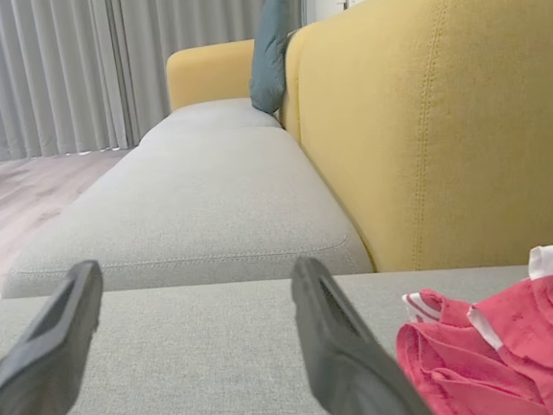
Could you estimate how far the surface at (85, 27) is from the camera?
3496 mm.
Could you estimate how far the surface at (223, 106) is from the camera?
2365 mm.
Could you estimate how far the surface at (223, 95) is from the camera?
2852 mm.
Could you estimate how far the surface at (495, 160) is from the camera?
575 mm.
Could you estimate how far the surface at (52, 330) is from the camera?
80 mm.
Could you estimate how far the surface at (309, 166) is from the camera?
1108 mm.
